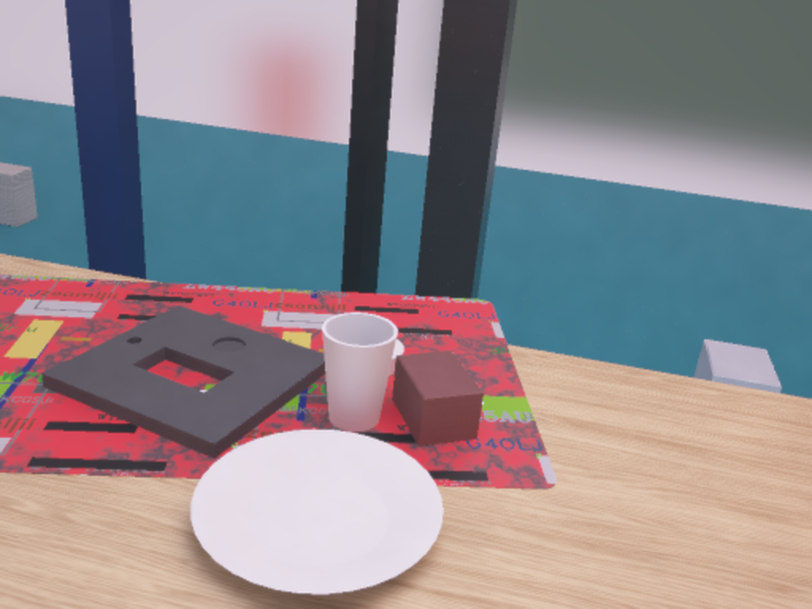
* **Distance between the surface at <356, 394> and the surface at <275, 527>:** 155 millimetres
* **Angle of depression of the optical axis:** 25°
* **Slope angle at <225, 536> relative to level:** 21°
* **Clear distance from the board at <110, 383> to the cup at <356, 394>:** 42 millimetres
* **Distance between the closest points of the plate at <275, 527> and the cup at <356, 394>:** 27 millimetres
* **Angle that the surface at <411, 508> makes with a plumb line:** 69°
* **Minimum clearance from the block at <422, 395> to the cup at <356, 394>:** 16 millimetres
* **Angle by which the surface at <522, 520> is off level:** 0°
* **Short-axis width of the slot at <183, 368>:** 48 millimetres
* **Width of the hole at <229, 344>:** 35 millimetres
